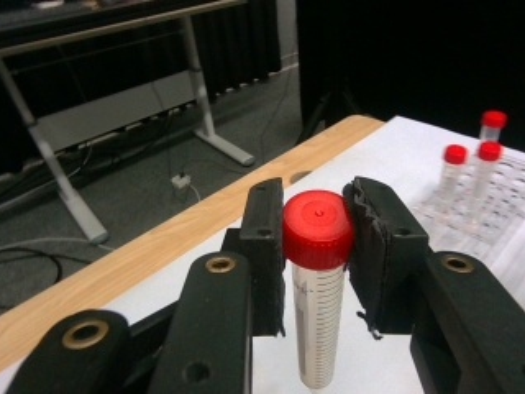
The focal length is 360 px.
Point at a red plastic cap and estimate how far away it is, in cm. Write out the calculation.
Location: (319, 229)
Edge pixels: (318, 191), (318, 270)
Span in the image = 270 − 191 = 79 px
True span ≈ 2.0 cm
Distance from the camera = focal length × true span ÷ span in the image = 360 × 2.0 ÷ 79 = 9.1 cm
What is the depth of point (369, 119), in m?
0.72
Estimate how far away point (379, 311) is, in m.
0.08
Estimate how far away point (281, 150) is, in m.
1.82
